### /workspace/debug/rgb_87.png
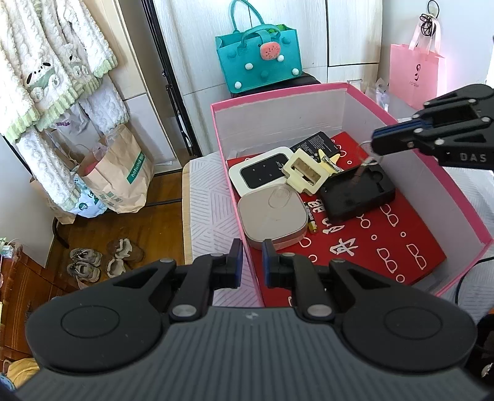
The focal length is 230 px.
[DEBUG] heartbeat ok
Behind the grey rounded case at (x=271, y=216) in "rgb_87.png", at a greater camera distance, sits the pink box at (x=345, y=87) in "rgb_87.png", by 2 inches.
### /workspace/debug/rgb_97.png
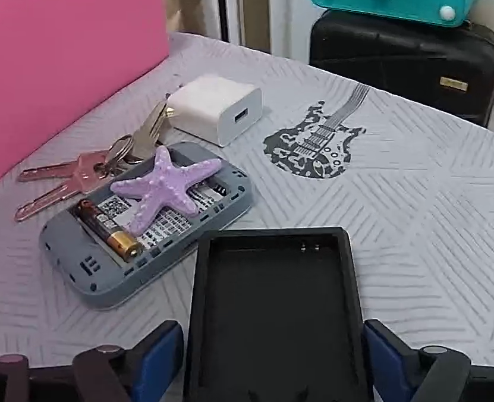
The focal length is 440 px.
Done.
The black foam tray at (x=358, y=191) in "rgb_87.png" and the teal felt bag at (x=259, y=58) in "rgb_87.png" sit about 26 inches from each other.
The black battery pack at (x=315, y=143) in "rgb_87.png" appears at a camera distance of 13 inches.
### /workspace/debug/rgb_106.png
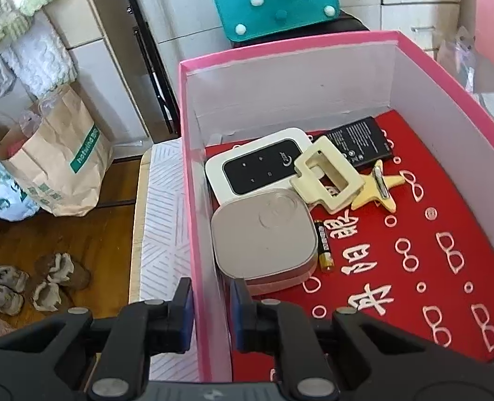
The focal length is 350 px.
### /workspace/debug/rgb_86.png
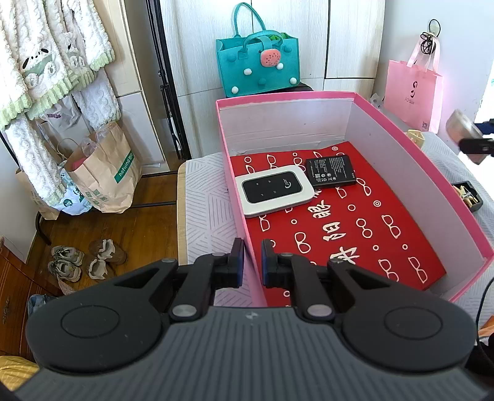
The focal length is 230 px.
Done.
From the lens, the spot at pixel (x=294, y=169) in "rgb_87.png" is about 11 inches away.
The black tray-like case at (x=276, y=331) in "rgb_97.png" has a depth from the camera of 5 inches.
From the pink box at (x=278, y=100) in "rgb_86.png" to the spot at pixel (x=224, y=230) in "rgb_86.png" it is 7 inches.
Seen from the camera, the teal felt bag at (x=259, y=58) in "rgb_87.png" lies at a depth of 28 inches.
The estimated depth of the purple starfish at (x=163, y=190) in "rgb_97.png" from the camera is 8 inches.
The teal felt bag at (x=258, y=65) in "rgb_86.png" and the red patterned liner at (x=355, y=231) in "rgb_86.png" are 28 inches apart.
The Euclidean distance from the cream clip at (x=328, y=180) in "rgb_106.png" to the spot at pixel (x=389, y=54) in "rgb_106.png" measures 6 inches.
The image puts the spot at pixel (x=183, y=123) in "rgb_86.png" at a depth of 40 inches.
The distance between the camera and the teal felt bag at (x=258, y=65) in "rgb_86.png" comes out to 29 inches.
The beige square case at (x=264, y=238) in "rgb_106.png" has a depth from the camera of 10 inches.
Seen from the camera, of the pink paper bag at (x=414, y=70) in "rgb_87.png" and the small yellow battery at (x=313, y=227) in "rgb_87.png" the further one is the pink paper bag.
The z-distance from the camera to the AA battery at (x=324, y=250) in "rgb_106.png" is 10 inches.
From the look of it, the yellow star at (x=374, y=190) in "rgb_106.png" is 11 inches from the camera.
